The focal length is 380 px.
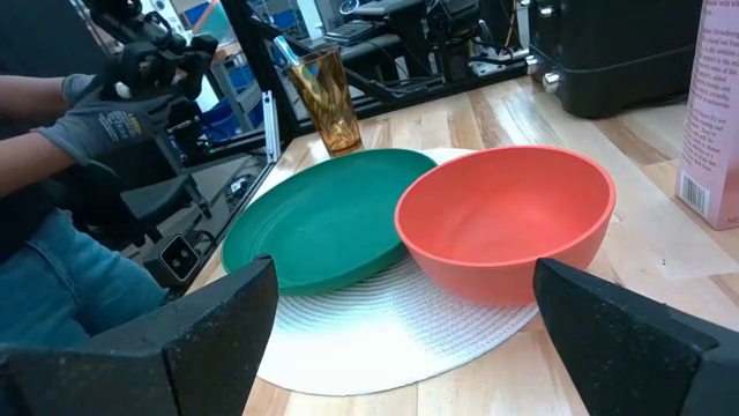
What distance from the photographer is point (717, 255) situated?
25.9 cm

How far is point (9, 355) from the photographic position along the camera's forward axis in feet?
0.115

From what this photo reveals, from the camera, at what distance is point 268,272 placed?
0.094 meters

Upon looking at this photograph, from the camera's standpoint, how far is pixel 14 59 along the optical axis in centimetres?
190.3

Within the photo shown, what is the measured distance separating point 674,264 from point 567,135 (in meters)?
0.233

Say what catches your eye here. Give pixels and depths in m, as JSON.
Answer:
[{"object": "red bowl", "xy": [502, 220], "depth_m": 0.330}]

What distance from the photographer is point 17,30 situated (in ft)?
6.286

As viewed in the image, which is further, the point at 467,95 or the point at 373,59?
the point at 373,59

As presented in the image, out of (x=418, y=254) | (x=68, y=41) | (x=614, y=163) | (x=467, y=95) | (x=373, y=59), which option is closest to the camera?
(x=418, y=254)

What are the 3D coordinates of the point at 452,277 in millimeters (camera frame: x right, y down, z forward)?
(51, 42, 238)

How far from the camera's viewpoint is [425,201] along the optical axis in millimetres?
317

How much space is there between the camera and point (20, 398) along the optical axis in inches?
1.41

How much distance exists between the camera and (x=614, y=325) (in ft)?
0.247

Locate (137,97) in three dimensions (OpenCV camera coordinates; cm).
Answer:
(-29.4, -14.2, 46.6)

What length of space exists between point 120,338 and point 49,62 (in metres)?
2.737

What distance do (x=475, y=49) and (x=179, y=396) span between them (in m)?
0.791

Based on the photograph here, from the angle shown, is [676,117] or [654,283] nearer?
[654,283]

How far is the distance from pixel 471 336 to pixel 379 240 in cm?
14.7
